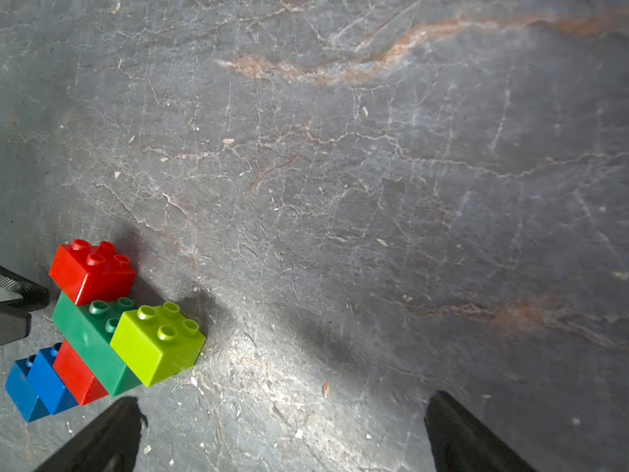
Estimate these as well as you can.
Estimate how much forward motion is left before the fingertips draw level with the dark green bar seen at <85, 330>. 6.1cm
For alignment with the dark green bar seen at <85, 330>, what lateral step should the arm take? 10.7cm to the left
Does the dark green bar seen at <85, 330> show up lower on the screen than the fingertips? no
